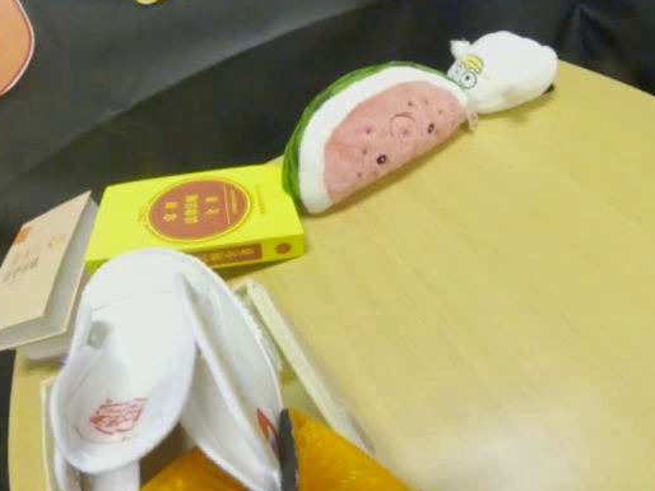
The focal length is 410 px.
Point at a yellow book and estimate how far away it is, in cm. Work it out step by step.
Pixel: (214, 214)
Edges: (92, 235), (296, 209)
Size in pixels = sqrt((296 - 92)^2 + (235 - 209)^2) = 206 px
Real size: about 25.8 cm
Depth = focal length * real size / size in pixels = 410 * 25.8 / 206 = 51.3 cm
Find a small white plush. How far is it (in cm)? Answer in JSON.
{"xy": [503, 72], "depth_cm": 50.0}
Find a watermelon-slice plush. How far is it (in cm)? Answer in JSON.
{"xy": [390, 110], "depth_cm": 48.5}
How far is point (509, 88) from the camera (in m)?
0.503
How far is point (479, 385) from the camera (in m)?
0.298
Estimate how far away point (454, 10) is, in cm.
70.9
